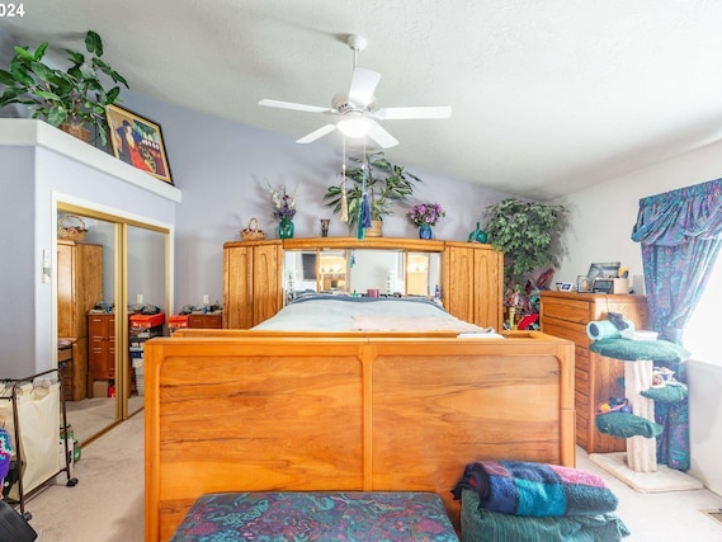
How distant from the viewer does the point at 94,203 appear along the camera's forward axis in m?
3.06

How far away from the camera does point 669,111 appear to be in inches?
81.5

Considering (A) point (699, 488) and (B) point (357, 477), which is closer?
(B) point (357, 477)

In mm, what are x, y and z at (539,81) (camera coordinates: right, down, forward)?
(1077, -1134, 2117)

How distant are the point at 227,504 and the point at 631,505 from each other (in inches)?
92.4

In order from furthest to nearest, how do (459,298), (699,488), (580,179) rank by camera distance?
(459,298) > (580,179) > (699,488)

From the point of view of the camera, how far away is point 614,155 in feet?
9.11

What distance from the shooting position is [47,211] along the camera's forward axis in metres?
2.62

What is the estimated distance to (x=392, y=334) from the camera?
1630 mm

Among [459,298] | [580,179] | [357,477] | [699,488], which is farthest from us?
[459,298]

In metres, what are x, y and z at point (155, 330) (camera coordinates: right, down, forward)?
(-2.28, 0.66, 4.08)

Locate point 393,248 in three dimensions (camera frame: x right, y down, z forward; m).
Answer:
(0.40, -0.27, 4.23)

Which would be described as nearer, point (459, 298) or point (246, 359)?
point (246, 359)

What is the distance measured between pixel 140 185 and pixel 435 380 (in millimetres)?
3630

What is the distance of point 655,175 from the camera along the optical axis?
9.03 ft

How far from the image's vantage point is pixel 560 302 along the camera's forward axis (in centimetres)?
315

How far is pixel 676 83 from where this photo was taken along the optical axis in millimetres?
1830

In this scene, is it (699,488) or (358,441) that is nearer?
(358,441)

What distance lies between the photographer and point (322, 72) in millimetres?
2725

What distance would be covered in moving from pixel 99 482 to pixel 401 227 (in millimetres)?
3674

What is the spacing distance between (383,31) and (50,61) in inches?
154

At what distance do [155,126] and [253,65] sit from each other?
225 centimetres

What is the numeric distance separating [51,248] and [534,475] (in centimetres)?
327
